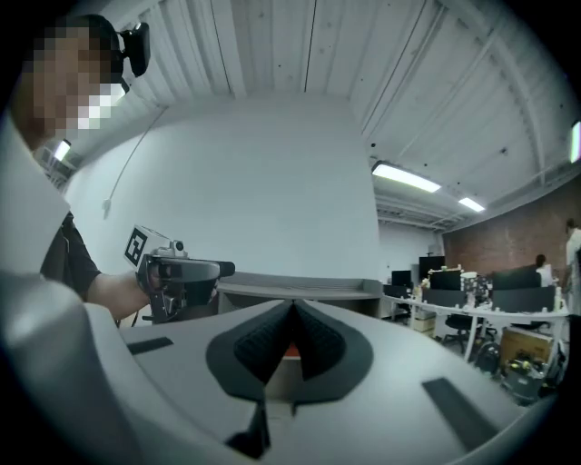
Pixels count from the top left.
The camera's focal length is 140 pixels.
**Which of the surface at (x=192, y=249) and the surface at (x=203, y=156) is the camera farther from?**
The surface at (x=203, y=156)

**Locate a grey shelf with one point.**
(x=300, y=288)

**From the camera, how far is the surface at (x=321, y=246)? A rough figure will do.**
62 centimeters

